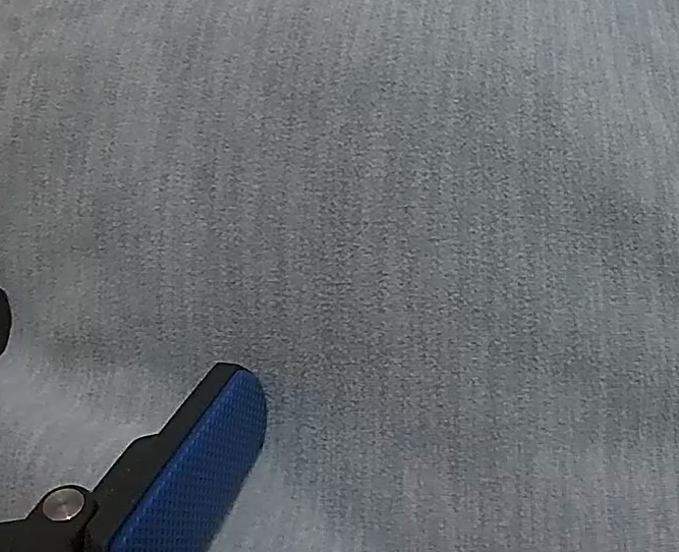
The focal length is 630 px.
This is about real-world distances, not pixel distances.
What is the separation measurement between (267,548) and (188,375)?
35mm

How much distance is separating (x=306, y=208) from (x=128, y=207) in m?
0.039

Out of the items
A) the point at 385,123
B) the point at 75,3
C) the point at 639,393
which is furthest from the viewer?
the point at 75,3

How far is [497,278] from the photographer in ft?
0.335

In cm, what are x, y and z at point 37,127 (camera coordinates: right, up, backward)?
(-7.3, 3.1, -13.3)

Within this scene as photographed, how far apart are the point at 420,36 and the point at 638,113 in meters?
0.045

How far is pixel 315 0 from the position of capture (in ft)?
0.405

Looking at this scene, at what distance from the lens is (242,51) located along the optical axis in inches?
4.88

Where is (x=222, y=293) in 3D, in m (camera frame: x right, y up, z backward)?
(-0.022, -0.004, -0.115)

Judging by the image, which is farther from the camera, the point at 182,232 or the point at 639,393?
the point at 182,232

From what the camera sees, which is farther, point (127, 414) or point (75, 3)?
point (75, 3)

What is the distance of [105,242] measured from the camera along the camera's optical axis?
0.407ft

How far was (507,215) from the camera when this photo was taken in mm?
104

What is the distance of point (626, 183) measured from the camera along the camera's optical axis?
10.1 centimetres

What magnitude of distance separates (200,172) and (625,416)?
8.9cm

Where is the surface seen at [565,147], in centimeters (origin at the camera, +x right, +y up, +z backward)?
(4.0, 2.3, -10.5)

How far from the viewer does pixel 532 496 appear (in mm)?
94

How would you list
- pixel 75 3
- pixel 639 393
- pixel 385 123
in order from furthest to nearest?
pixel 75 3 → pixel 385 123 → pixel 639 393

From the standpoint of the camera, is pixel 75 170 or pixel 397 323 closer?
pixel 397 323

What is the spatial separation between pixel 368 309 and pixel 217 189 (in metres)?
0.038

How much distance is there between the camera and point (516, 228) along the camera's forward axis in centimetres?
10.3

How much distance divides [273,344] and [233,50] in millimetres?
60

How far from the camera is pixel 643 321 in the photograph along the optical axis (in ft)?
0.310
